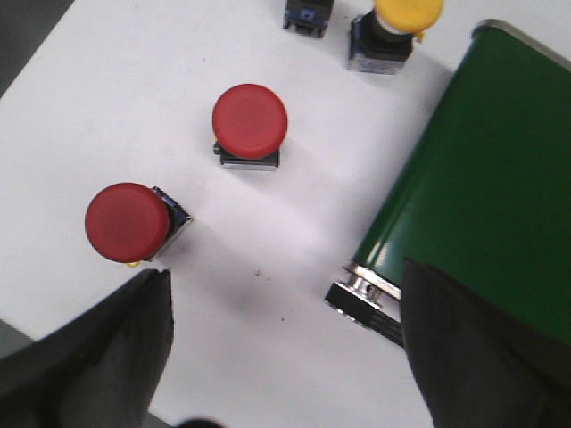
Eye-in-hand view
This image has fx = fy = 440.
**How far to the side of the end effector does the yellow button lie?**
Right: 6.5 cm

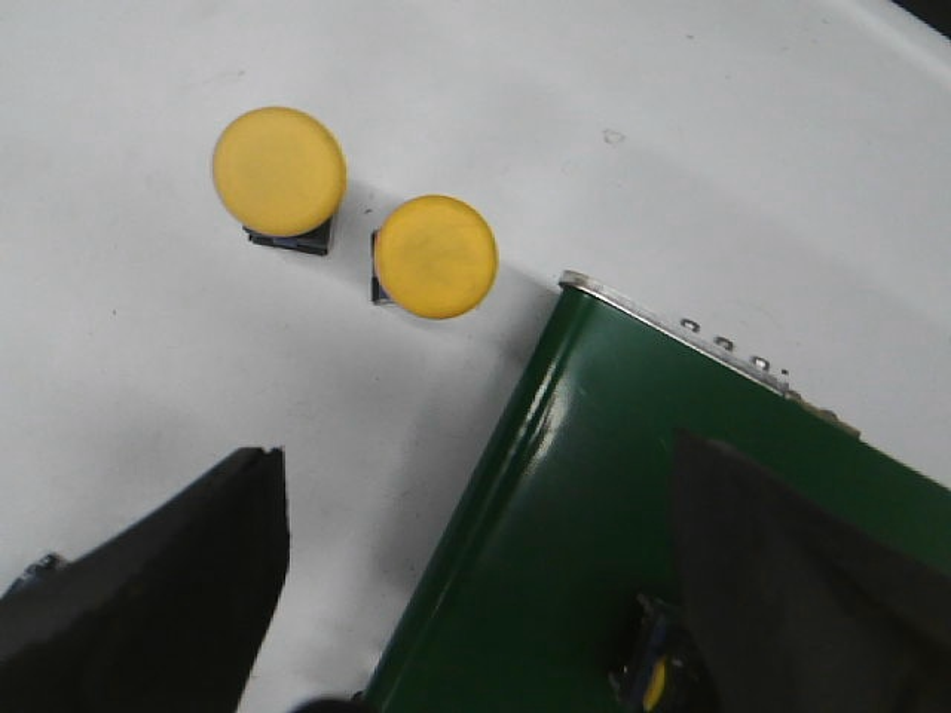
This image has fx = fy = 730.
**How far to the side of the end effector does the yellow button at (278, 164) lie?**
Left: 5.6 cm

